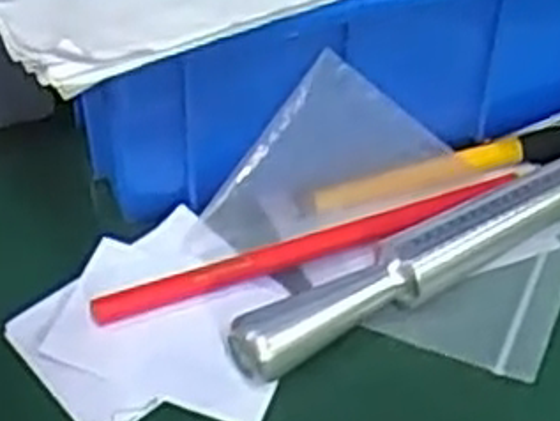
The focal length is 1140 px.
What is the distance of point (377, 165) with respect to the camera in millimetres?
397

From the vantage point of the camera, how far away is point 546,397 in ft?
1.149

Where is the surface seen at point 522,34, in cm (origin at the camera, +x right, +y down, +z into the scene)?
(8.1, -5.8, 38.7)

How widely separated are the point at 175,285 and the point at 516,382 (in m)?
0.112

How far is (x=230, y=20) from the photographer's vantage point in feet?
1.089

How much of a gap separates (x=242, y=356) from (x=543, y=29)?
0.151m

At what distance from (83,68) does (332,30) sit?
0.080m

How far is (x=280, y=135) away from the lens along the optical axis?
1.229 feet

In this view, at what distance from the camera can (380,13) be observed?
357 millimetres

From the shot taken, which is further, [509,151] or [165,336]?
[509,151]

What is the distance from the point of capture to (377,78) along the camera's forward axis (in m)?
0.381

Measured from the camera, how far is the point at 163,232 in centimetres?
38.5

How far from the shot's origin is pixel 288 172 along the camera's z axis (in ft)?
1.269

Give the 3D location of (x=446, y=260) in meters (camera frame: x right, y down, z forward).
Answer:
(0.054, 0.016, 0.370)

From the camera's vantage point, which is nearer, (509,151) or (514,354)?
(514,354)

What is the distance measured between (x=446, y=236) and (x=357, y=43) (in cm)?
6.8

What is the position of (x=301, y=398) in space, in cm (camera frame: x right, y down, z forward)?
(0.7, 5.9, 35.4)

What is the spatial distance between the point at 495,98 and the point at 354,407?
12.6cm

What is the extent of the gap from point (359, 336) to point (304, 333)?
24 mm

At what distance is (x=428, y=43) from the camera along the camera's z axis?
374mm
